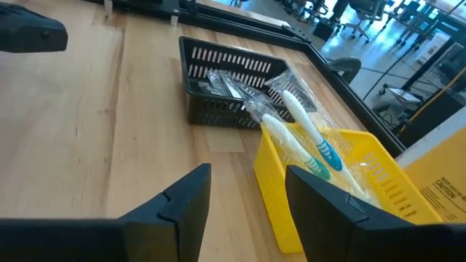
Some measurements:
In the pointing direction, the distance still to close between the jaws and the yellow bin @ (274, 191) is 7.4 centimeters.
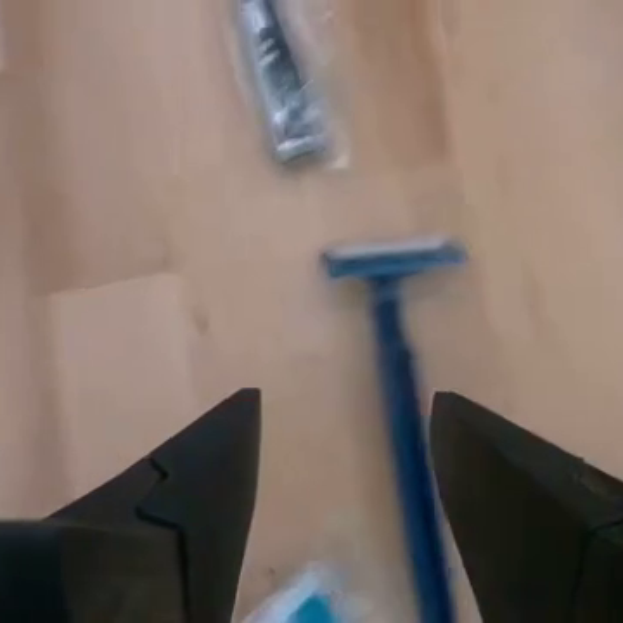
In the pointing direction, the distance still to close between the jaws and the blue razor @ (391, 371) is 5.4 centimeters.
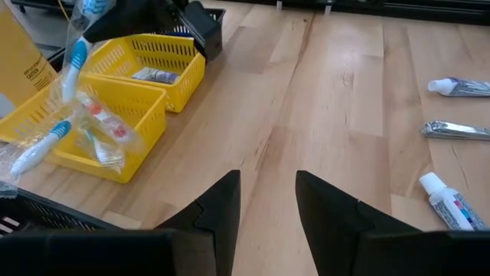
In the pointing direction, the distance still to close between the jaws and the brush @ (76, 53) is 15.2 centimeters.
